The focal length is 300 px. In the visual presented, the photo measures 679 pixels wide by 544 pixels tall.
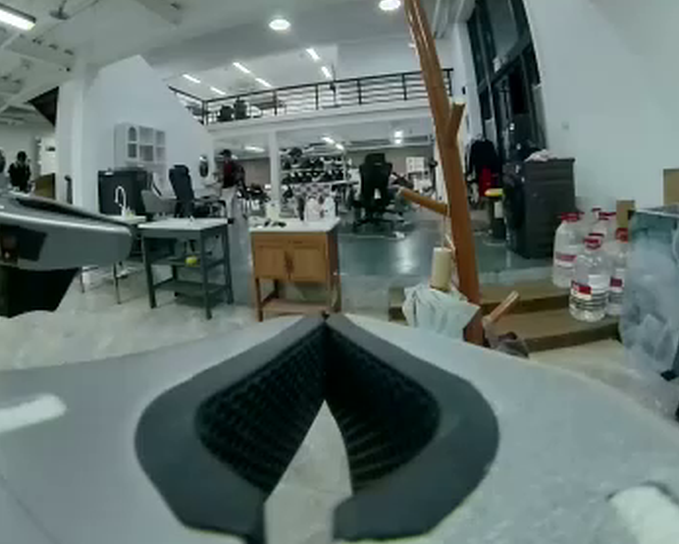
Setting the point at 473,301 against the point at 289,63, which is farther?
the point at 289,63

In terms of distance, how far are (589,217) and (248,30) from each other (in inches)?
260.07

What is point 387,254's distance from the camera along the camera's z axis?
312.4cm

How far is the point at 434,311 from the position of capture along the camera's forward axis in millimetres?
475

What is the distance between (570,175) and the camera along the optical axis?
6.797 feet

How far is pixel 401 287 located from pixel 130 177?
3097 mm

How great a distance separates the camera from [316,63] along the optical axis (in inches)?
216.29

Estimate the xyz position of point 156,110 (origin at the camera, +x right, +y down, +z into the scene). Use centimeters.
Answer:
(-345.8, -275.8, 434.4)

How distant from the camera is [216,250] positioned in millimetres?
2623

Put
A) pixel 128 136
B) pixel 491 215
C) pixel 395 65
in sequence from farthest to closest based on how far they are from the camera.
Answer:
pixel 395 65 > pixel 128 136 > pixel 491 215

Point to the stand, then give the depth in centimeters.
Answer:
(442, 126), 40.4 centimeters

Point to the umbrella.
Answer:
[440, 309]

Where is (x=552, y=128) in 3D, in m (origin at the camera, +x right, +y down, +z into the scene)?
(2.361, -1.376, 2.576)

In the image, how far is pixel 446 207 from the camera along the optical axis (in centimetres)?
44.4

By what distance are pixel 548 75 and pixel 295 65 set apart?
5.302 meters

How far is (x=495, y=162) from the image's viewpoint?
4.805 metres

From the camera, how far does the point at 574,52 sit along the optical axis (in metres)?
1.794

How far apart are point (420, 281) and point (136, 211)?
304.3cm

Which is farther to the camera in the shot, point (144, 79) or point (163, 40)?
point (144, 79)
